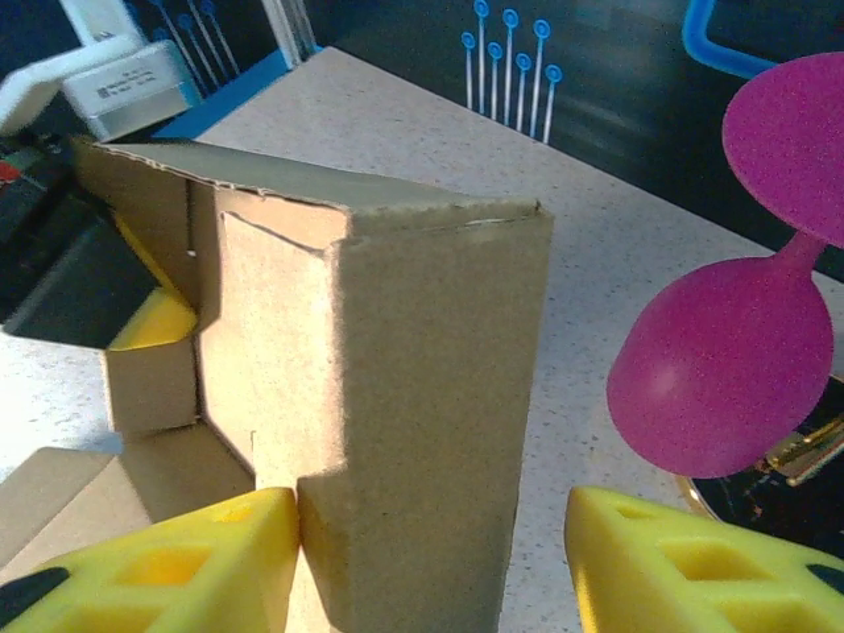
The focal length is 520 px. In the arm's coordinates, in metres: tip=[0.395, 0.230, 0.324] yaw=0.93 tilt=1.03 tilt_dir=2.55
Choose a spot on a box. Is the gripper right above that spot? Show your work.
Box: pixel (359, 359)
Going straight down, the gripper lands at: (431, 513)
Error right in the image ≈ -0.005 m
Error up in the image ≈ 0.011 m
Image right, in the arm's axes = (cos(yaw), sin(yaw)) = (cos(0.93), sin(0.93)) = (0.598, 0.802)
Image up, in the arm's axes = (-sin(yaw), cos(yaw)) = (-0.802, 0.598)
Move = error right * image right + error up * image up = -0.005 * (0.598, 0.802) + 0.011 * (-0.802, 0.598) = (-0.012, 0.003) m
Target = tip + move = (0.395, 0.230) + (-0.012, 0.003) = (0.383, 0.233) m
Length of the move = sqrt((-0.012)^2 + 0.003^2) = 0.012 m
Lined up (within 0.02 m)? 0.012 < 0.02, so yes
